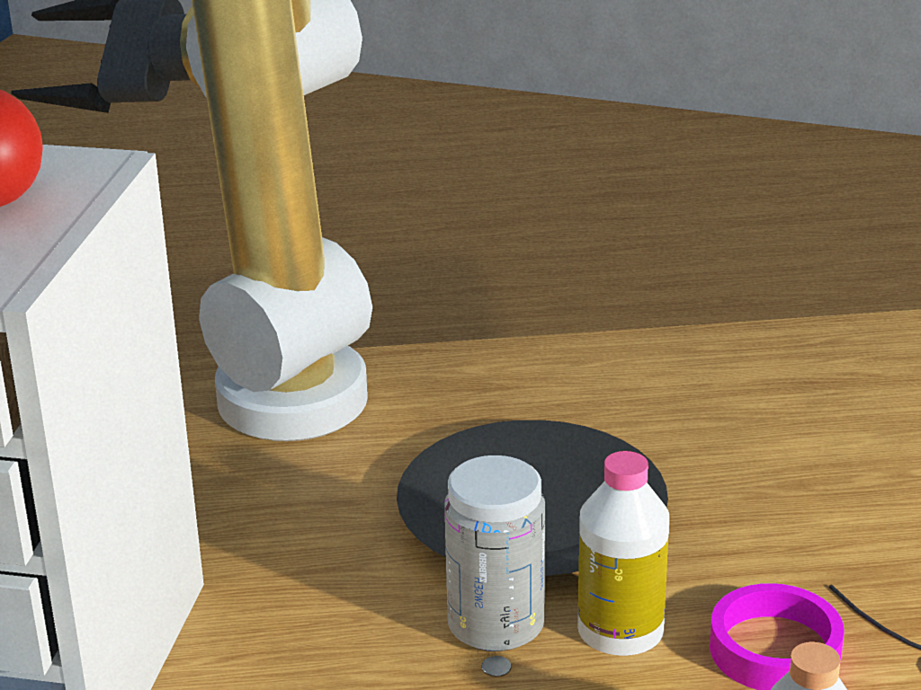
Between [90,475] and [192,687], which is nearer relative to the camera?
[90,475]

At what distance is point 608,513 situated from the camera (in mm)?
1253

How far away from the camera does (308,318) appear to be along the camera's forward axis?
151.0 cm

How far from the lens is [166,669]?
1295 millimetres

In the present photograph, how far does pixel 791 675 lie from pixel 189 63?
74.7cm

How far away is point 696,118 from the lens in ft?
14.607

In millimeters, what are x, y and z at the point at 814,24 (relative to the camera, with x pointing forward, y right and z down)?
(4290, 840, -761)

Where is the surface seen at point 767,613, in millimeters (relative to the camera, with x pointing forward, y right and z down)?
(1333, 227, 198)

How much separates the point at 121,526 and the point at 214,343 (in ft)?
1.237

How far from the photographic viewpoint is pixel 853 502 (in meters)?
1.457

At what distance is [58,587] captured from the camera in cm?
111.3

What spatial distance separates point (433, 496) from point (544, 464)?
10.5 cm

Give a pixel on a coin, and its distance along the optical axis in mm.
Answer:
(496,666), 1289 mm

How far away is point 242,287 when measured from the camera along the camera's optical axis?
4.903 ft

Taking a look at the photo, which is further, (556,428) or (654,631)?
(556,428)

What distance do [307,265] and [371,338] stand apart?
2.038m

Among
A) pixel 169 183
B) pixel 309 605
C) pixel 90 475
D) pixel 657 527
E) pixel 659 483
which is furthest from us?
pixel 169 183

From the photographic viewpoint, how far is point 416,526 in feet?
4.638
